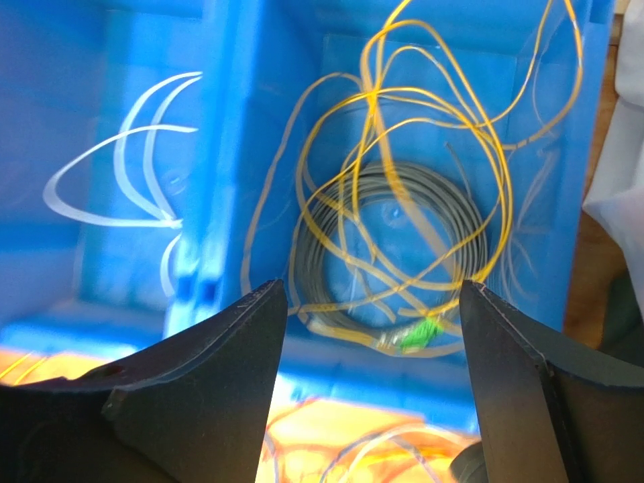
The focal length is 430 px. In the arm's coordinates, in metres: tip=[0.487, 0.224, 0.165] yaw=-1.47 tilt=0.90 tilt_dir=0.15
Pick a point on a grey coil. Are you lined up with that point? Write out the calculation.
Grey coil: at (453, 216)
Where the gripper would land, going straight down: (386, 270)
Offset right in the picture ≈ 0.043 m
Offset up in the picture ≈ 0.034 m
Picture right, in the arm's axes = (cos(yaw), sin(yaw)) = (cos(-1.47), sin(-1.47)) = (0.101, -0.995)
Picture up, in the arm's axes = (-sin(yaw), cos(yaw)) = (0.995, 0.101)
Move = offset right · picture right + offset up · picture up = 0.043 · (0.101, -0.995) + 0.034 · (0.995, 0.101) = (0.038, -0.039) m
Goal = tip + move = (0.487, 0.224) + (0.038, -0.039) = (0.525, 0.185) m
Length of the move = √(0.038² + (-0.039)²) = 0.054 m
Lined up (within 0.02 m)? 0.054 ≥ 0.02, so no
